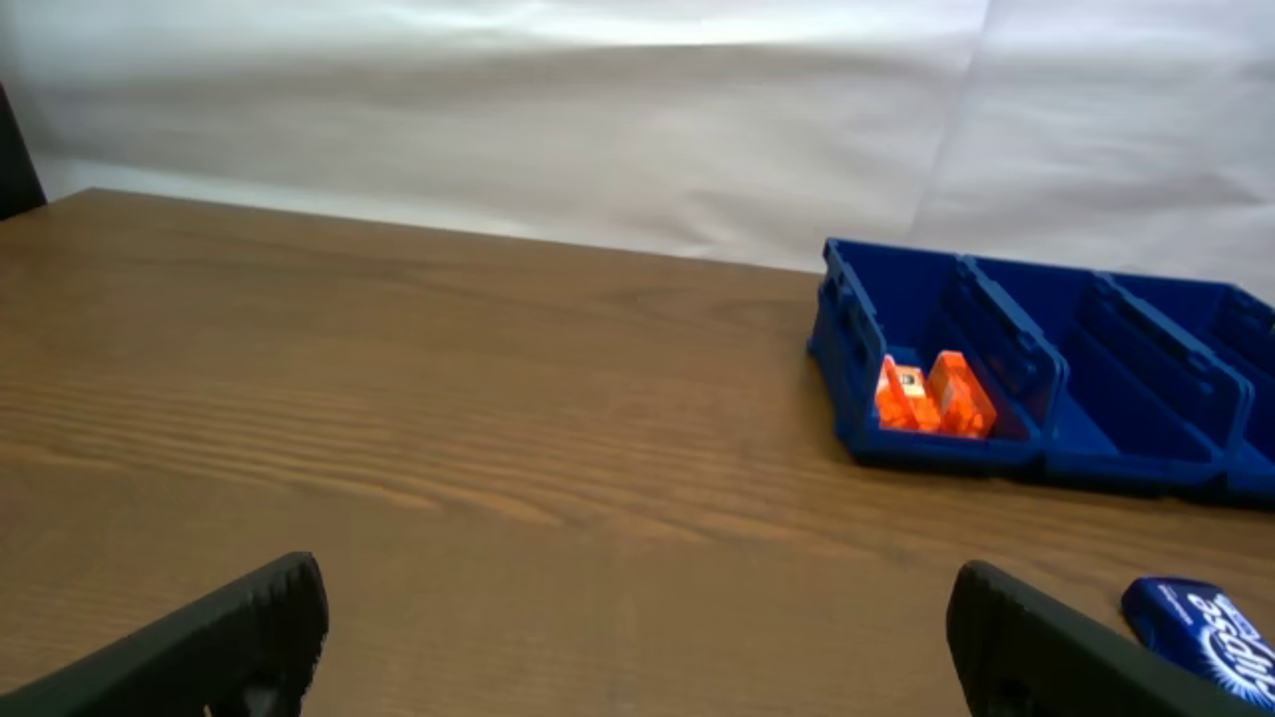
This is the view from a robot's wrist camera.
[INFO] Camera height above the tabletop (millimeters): 244
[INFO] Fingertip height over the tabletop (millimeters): 162
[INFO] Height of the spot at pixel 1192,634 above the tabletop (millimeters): 29
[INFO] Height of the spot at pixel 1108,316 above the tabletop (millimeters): 64
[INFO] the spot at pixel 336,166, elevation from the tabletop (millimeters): 53
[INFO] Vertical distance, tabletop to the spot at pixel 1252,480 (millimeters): 27
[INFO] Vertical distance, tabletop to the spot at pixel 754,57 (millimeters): 180
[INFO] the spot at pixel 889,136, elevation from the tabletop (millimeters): 132
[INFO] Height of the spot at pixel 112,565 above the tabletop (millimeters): 0
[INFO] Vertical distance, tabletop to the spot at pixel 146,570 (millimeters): 0
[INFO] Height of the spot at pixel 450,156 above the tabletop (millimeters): 74
